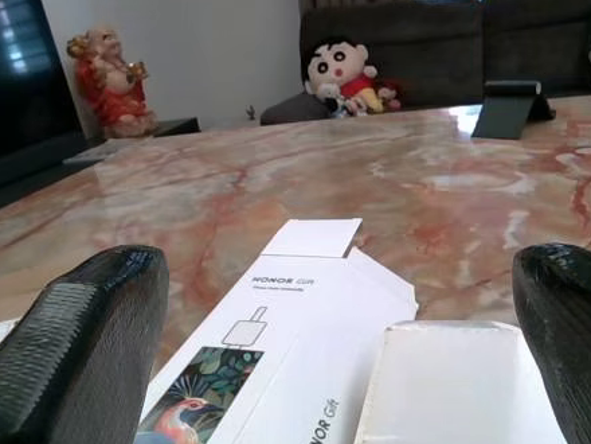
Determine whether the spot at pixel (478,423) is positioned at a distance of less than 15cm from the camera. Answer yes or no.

No

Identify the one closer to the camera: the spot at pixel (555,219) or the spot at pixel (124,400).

spot at pixel (124,400)

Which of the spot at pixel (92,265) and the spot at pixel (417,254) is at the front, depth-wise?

spot at pixel (92,265)

